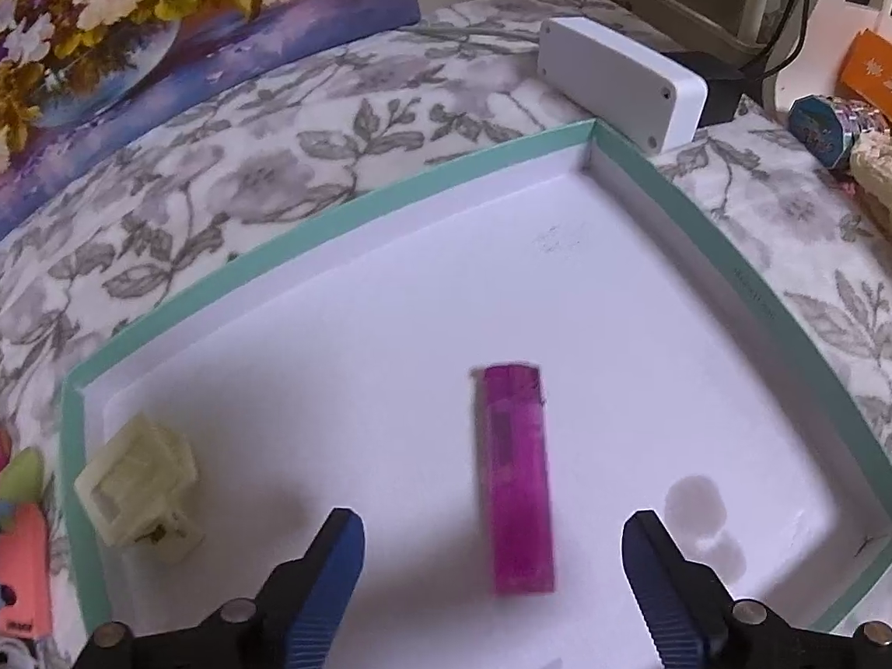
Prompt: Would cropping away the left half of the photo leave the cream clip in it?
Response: no

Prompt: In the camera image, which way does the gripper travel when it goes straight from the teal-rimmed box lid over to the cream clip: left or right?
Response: left

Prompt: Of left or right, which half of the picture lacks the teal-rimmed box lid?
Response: left

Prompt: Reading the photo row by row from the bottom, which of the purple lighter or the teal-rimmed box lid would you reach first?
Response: the purple lighter

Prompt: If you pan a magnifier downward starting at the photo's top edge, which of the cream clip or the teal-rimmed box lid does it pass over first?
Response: the teal-rimmed box lid

